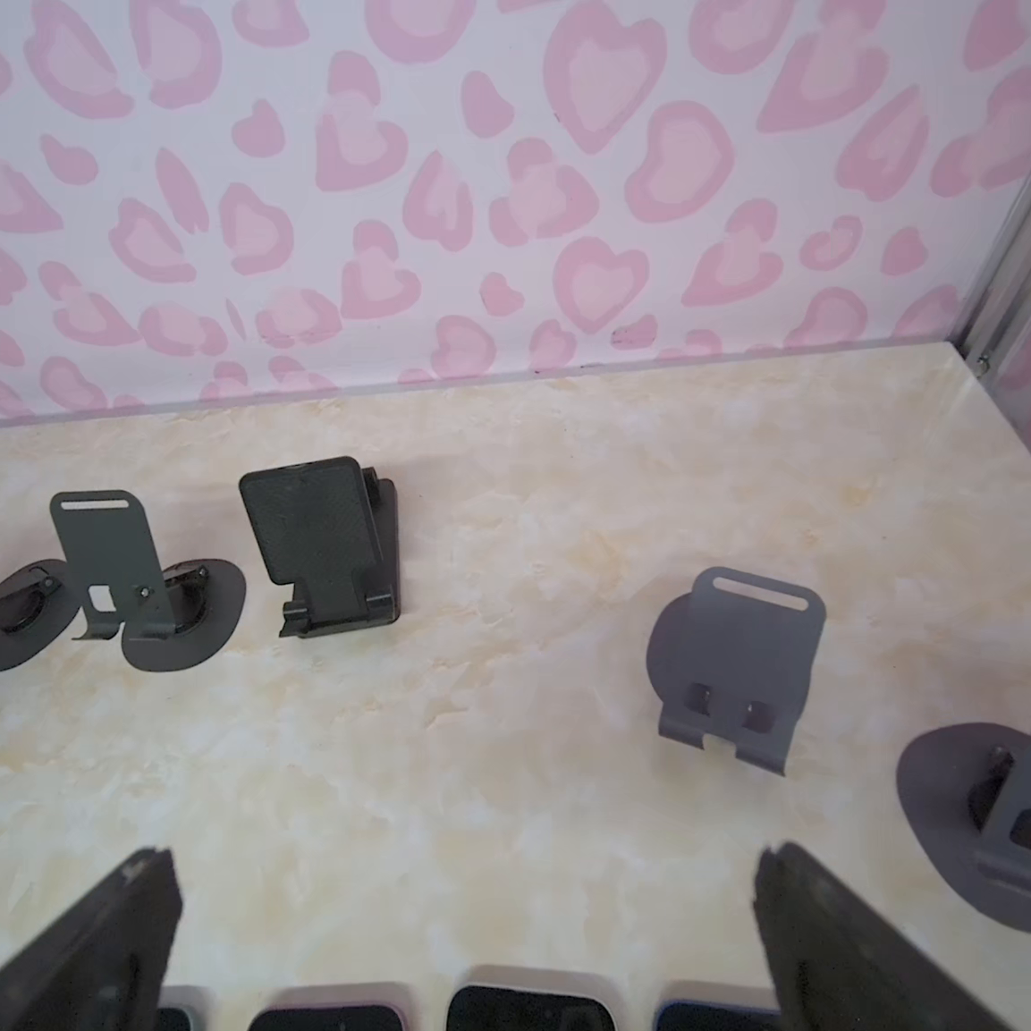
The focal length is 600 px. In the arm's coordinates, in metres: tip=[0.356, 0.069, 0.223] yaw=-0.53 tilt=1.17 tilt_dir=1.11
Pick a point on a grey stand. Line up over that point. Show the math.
Grey stand: at (730, 650)
Going straight down, the gripper lands at: (532, 1004)
Error right in the image ≈ 0.108 m
Error up in the image ≈ 0.125 m
Image right, in the arm's axes = (cos(yaw), sin(yaw)) = (cos(-0.53), sin(-0.53)) = (0.863, -0.506)
Image up, in the arm's axes = (-sin(yaw), cos(yaw)) = (0.506, 0.863)
Move = error right × image right + error up × image up = 0.108 × (0.863, -0.506) + 0.125 × (0.506, 0.863) = (0.156, 0.053) m
New position = tip + move = (0.356, 0.069) + (0.156, 0.053) = (0.512, 0.122) m
Length of the move = √(0.156² + 0.053²) = 0.165 m
Already lined up (within 0.02 m)? 0.165 ≥ 0.02, so no
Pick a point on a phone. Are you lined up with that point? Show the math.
Phone: at (510, 1030)
Going straight down, the gripper lands at: (532, 1004)
Error right in the image ≈ -0.011 m
Error up in the image ≈ -0.007 m
Image right, in the arm's axes = (cos(yaw), sin(yaw)) = (cos(-0.53), sin(-0.53)) = (0.863, -0.506)
Image up, in the arm's axes = (-sin(yaw), cos(yaw)) = (0.506, 0.863)
Move = error right × image right + error up × image up = -0.011 × (0.863, -0.506) + (-0.007) × (0.506, 0.863) = (-0.013, 0.000) m
New position = tip + move = (0.356, 0.069) + (-0.013, 0.000) = (0.343, 0.069) m
Length of the move = √((-0.013)² + 0.000²) = 0.013 m
Lined up (within 0.02 m)? 0.013 < 0.02, so yes
